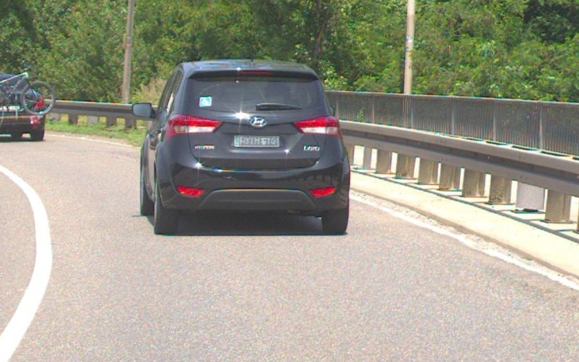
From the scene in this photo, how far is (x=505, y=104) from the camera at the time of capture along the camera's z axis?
120ft

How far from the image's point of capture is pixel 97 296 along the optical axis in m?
15.7

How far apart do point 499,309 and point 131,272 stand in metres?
3.50

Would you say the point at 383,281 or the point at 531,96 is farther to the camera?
the point at 531,96

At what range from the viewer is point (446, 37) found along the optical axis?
4865 cm

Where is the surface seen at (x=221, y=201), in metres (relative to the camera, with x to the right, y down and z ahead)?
(-0.58, 0.17, 20.42)

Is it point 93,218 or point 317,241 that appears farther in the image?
point 93,218

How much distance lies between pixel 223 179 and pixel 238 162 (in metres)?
0.20

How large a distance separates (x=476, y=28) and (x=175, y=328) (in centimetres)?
2883

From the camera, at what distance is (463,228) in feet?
72.5

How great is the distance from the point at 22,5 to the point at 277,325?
58332 millimetres

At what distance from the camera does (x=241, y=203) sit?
2038 cm

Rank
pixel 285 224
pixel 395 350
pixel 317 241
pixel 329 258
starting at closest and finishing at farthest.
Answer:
pixel 395 350 → pixel 329 258 → pixel 317 241 → pixel 285 224

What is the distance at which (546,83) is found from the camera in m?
41.2

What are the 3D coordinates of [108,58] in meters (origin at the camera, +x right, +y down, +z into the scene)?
(-5.79, -3.90, 75.72)

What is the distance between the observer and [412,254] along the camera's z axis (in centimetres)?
1937

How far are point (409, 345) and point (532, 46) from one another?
2984cm

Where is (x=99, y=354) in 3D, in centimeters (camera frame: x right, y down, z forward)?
(-100, 90, 1252)

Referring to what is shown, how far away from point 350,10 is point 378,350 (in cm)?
3810

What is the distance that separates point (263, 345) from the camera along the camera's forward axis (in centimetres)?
1304

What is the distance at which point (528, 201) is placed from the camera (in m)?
24.2

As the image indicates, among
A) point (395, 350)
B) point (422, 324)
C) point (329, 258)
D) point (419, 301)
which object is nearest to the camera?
point (395, 350)

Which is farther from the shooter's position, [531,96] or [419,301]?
[531,96]
